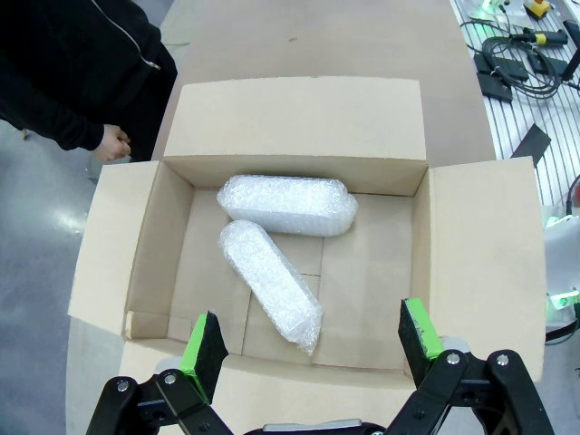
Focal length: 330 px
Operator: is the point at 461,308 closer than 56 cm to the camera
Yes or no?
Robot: yes
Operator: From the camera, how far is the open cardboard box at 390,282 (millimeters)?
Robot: 420
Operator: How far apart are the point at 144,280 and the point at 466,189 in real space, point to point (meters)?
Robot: 0.41
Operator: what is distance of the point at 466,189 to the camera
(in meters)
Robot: 0.33
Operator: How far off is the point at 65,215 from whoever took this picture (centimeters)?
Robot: 170
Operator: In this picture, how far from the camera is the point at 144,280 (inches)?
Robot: 16
